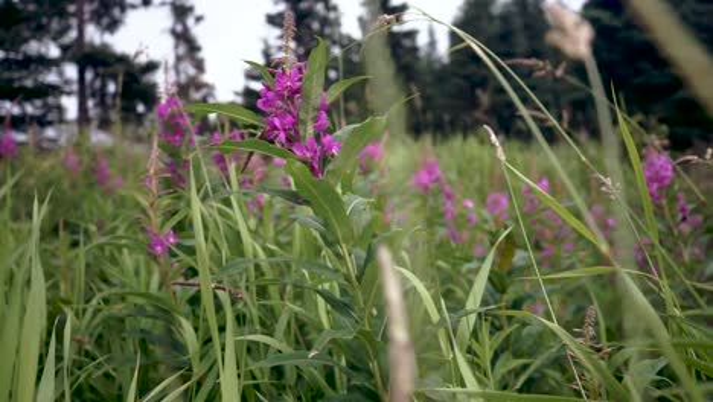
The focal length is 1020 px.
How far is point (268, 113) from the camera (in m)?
1.24
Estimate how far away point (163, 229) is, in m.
1.55
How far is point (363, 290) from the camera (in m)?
1.24
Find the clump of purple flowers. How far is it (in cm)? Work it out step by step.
Pixel: (290, 118)
Endpoints: (274, 75), (323, 171)
Apparent size = sqrt((323 - 274)^2 + (171 - 75)^2) = 108 px
True size: about 12.9 cm
Distance = focal length * true size / apparent size = 1020 * 12.9 / 108 = 121.8 cm
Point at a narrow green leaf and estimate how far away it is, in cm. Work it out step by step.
Pixel: (587, 273)
Endpoints: (521, 277), (648, 274)
Apparent size = sqrt((648 - 521)^2 + (277 - 274)^2) = 127 px
True size: about 14.2 cm
Distance = focal length * true size / apparent size = 1020 * 14.2 / 127 = 114.0 cm
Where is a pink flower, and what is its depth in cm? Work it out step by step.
Pixel: (657, 174)
Endpoints: (657, 201), (658, 153)
Apparent size = sqrt((658 - 657)^2 + (201 - 153)^2) = 48 px
True size: about 9.6 cm
Distance = focal length * true size / apparent size = 1020 * 9.6 / 48 = 204.0 cm
